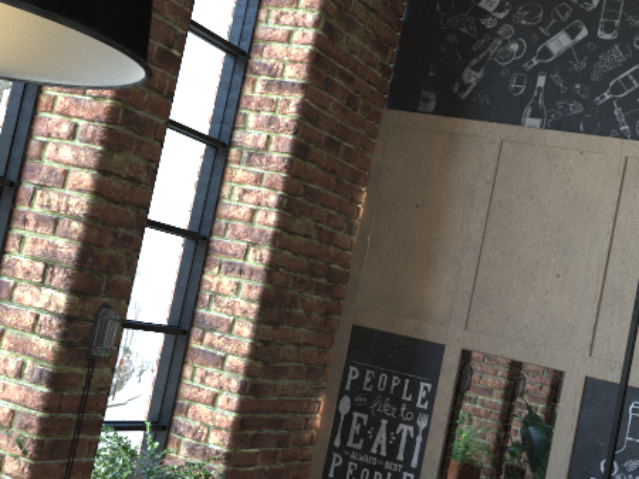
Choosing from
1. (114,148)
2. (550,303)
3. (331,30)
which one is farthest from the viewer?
(550,303)

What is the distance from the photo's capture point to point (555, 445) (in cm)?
479

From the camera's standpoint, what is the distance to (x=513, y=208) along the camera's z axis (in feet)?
16.3

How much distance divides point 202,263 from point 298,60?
31.5 inches

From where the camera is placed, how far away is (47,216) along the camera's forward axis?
3.33 metres

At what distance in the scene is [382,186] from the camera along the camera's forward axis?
515 cm

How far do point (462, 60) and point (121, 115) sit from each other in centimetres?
211

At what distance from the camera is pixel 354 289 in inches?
202

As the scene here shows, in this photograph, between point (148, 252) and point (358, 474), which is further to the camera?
point (358, 474)

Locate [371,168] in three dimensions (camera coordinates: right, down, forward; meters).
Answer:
(0.20, -0.29, 5.16)

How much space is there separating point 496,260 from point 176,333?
1.30 meters

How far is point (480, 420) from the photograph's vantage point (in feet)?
16.1

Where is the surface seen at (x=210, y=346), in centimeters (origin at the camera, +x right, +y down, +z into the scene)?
(-38, 38, 445)

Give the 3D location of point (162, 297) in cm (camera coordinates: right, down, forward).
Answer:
(-54, 20, 434)

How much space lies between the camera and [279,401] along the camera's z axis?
4694mm

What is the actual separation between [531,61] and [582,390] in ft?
4.12

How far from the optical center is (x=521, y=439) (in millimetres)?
4841

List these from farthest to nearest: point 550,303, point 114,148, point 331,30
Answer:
point 550,303 → point 331,30 → point 114,148

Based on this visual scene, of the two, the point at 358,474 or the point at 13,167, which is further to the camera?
the point at 358,474

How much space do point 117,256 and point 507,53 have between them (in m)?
2.20

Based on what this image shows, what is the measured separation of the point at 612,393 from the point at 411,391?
734mm

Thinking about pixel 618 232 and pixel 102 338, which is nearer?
pixel 102 338

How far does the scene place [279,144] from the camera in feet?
14.6
